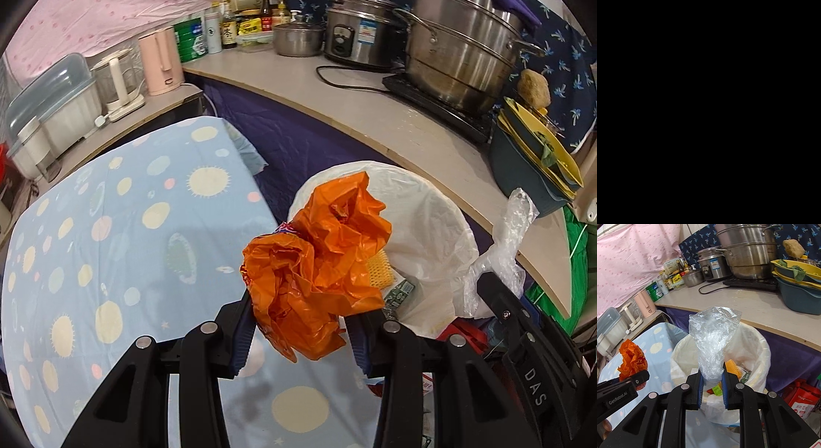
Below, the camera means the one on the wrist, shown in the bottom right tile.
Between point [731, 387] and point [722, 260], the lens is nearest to point [731, 387].
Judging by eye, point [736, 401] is 6.3 cm from the camera.
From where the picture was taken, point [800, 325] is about 20.8 cm away.
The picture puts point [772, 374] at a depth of 49.6 cm.
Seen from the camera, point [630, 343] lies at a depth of 13.2 cm.
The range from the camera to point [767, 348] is 20.9 cm.
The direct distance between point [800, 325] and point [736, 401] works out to 27.9 cm.
